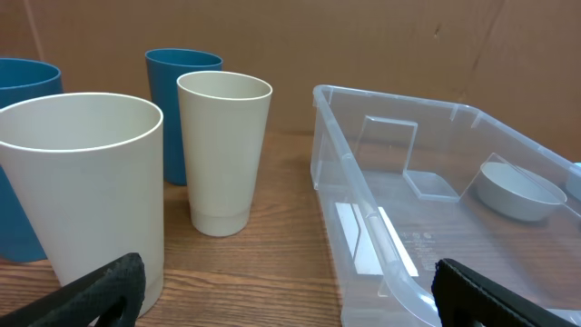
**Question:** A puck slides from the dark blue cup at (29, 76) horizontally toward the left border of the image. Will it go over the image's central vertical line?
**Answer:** no

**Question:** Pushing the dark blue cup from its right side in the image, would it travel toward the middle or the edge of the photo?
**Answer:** the edge

